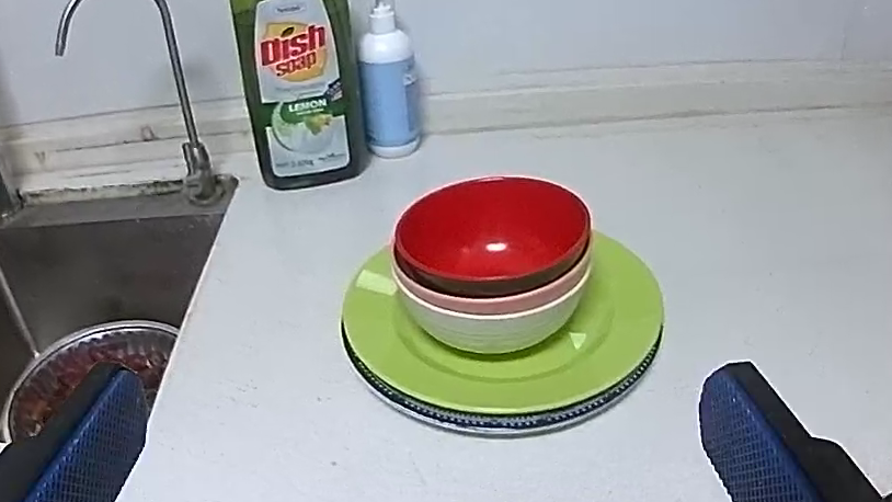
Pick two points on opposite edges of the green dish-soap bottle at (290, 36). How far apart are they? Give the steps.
Physical span ≈ 10.1 cm
Edge pixels: (236, 45), (349, 27)
Span in the image = √((349 - 236)² + (45 - 27)²) = 114 px
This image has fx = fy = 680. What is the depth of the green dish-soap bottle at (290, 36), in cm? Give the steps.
Depth = focal length · physical span / span in the image = 680 · 10.1 / 114 = 60.2 cm
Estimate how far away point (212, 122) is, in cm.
71.4
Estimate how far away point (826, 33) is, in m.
0.70
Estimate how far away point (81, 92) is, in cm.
69.8
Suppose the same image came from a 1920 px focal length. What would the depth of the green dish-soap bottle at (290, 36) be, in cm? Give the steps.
Depth = focal length · physical span / span in the image = 1920 · 10.1 / 114 = 170.1 cm
